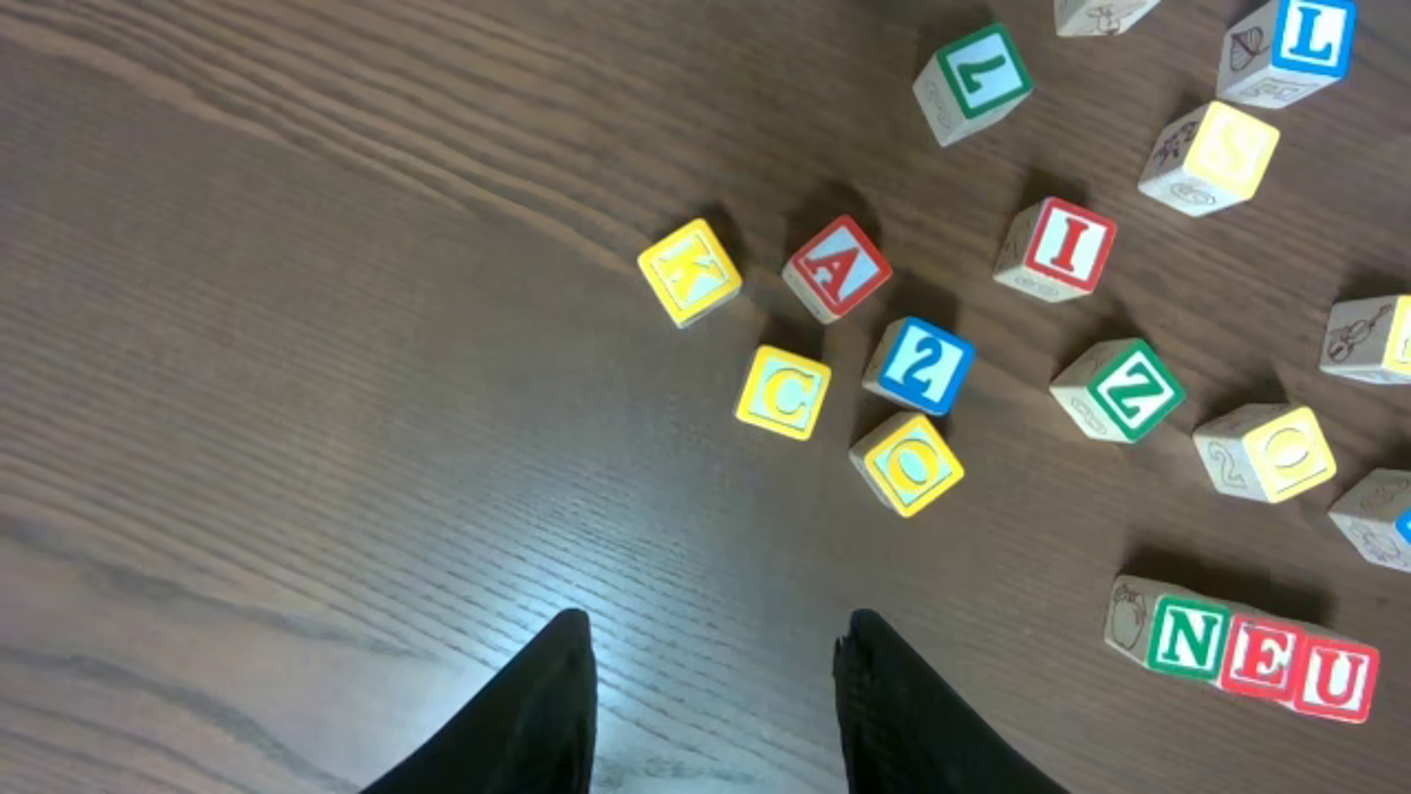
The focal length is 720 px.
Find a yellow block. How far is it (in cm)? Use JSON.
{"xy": [688, 267], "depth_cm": 27.1}
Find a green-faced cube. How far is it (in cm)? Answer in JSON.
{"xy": [1118, 393], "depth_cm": 27.4}
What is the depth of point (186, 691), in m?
0.301
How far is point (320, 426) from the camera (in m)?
0.300
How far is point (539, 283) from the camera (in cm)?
30.0
